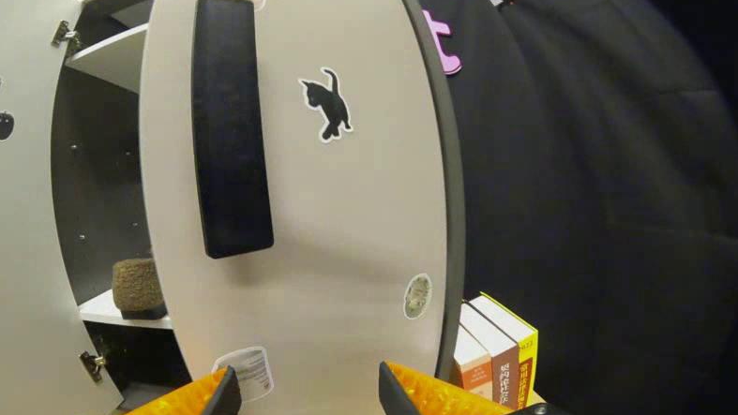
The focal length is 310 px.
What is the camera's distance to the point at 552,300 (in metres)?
0.85

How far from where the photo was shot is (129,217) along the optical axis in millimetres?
446

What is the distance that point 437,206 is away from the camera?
0.31 meters

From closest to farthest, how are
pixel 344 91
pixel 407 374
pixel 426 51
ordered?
pixel 407 374 → pixel 344 91 → pixel 426 51

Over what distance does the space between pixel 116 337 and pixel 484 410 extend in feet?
1.79

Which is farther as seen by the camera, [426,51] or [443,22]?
[443,22]

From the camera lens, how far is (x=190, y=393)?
8.9 centimetres

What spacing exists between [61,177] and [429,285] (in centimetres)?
53.2

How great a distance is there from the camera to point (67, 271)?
255 mm

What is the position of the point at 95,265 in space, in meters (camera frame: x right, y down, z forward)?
(-0.434, 0.101, 0.324)

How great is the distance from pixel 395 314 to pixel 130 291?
28.8 cm

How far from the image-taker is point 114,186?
40.6 cm

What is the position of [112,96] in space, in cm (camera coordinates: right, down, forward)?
(-48.1, -27.1, 39.3)

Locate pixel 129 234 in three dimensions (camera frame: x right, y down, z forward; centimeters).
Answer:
(-45.2, 5.2, 43.9)

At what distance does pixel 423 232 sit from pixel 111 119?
1.933 ft

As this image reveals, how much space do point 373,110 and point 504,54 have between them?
0.98m

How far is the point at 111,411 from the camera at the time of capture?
22.3 centimetres

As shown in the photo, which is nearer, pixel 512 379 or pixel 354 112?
pixel 354 112

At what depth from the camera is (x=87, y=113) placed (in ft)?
1.05

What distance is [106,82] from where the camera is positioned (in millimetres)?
366

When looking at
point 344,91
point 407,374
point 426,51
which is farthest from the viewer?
point 426,51

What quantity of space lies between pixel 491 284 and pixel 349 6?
88.3 centimetres

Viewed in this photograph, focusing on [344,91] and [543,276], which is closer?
[344,91]
